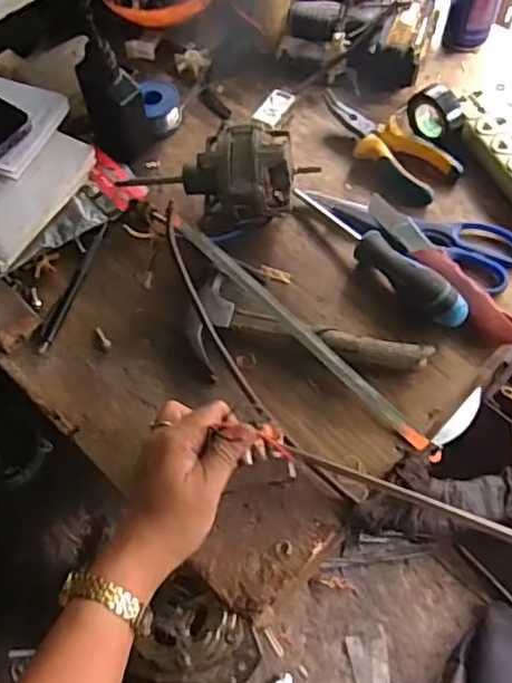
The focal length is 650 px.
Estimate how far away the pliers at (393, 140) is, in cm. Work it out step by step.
Opposite edges: (326, 88), (454, 184)
True span across the line of sight ≈ 16.2 cm
Span in pixels = √((454 − 326)² + (184 − 88)²) = 160 px
Depth = focal length × true span ÷ span in pixels = 650 × 16.2 ÷ 160 = 65.8 cm
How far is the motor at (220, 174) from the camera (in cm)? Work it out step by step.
Opposite edges: (117, 186), (320, 168)
True span across the line of sight ≈ 18.5 cm
Span in pixels = √((320 − 117)² + (186 − 168)²) = 204 px
Depth = focal length × true span ÷ span in pixels = 650 × 18.5 ÷ 204 = 58.9 cm
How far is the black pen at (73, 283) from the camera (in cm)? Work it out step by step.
Opposite edges: (107, 223), (37, 354)
True span across the line of sight ≈ 13.6 cm
Span in pixels = √((107 − 37)² + (354 − 223)²) = 149 px
Depth = focal length × true span ÷ span in pixels = 650 × 13.6 ÷ 149 = 59.3 cm
